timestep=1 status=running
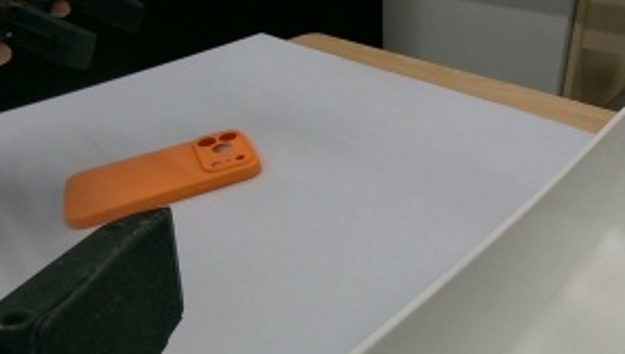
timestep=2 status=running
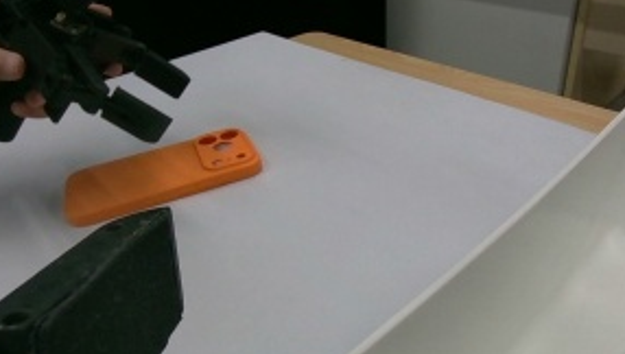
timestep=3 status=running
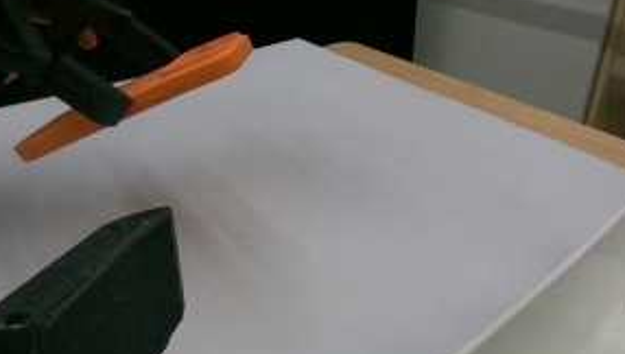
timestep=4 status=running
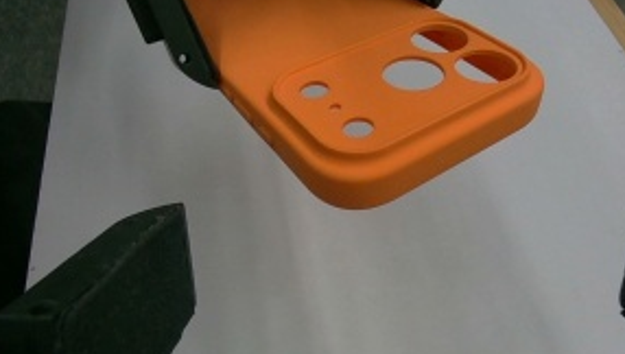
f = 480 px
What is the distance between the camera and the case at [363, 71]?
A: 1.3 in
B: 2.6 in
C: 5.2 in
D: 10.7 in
C
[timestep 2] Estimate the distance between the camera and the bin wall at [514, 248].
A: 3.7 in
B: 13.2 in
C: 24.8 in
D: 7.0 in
D
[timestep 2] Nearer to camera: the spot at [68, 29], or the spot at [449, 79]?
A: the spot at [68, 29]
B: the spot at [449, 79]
A
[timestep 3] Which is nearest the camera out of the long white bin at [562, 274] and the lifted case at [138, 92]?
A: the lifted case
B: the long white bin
B
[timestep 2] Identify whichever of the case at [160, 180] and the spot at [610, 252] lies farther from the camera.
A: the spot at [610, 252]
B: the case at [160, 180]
B
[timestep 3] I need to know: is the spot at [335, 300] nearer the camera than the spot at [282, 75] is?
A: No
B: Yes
B
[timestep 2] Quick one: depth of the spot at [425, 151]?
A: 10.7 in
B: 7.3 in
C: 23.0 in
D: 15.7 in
D
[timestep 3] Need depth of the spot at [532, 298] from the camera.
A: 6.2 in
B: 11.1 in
A
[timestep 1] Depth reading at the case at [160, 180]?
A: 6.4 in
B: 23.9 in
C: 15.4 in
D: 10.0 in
C
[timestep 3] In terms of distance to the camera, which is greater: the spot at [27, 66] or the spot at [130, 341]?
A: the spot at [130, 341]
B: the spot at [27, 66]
B
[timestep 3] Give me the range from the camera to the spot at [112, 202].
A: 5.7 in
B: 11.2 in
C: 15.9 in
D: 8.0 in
C
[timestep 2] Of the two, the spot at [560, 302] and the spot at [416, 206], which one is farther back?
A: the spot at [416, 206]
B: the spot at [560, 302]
A
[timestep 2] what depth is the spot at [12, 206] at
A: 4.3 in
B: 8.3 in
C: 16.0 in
C
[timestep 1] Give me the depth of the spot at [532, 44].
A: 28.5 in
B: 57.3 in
B
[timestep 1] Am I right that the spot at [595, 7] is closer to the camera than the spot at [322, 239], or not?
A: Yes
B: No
B
